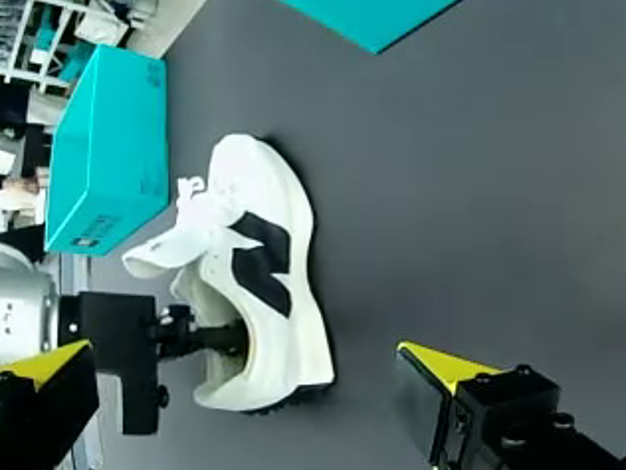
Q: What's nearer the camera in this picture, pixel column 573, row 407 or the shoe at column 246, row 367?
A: Pixel column 573, row 407.
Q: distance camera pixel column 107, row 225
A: 27.1 inches.
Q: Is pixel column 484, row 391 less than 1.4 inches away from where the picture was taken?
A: nope
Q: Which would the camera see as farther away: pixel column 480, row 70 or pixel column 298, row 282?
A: The farther one is pixel column 298, row 282.
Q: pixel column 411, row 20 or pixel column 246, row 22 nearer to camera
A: It looks like pixel column 411, row 20 is nearer.
